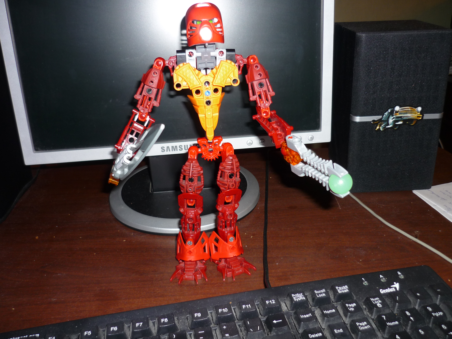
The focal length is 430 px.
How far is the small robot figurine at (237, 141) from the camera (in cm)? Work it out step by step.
Endpoints: (325, 1), (166, 235)
True size ≈ 23.7 cm
Size in the image = √((325 − 166)² + (235 − 1)²) = 283 px
Depth = focal length × true size ÷ size in the image = 430 × 23.7 ÷ 283 = 36.0 cm
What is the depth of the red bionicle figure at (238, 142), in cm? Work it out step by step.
Endpoints: (326, 5), (217, 269)
True size ≈ 24.0 cm
Size in the image = √((326 − 217)² + (269 − 5)²) = 286 px
Depth = focal length × true size ÷ size in the image = 430 × 24.0 ÷ 286 = 36.1 cm
